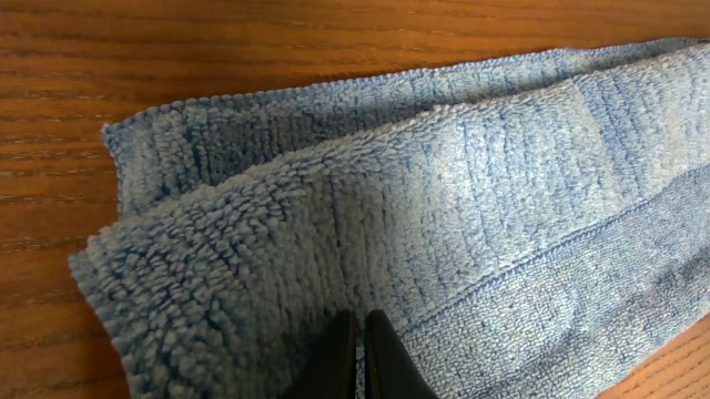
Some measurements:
- measured depth of the spot at pixel x=487, y=300 (centimetres): 11.5
- farther from viewpoint the spot at pixel x=350, y=40 vs the spot at pixel x=20, y=246: spot at pixel x=350, y=40
- line length the spot at pixel x=20, y=246 to the spot at pixel x=163, y=253 (centimetres): 3.7
- distance between the spot at pixel x=31, y=272 and the spot at pixel x=487, y=300 (centimetres): 12.5
- camera range to the spot at pixel x=21, y=114 (centimetres): 9.0
- the spot at pixel x=31, y=272 depth (centimetres): 8.6
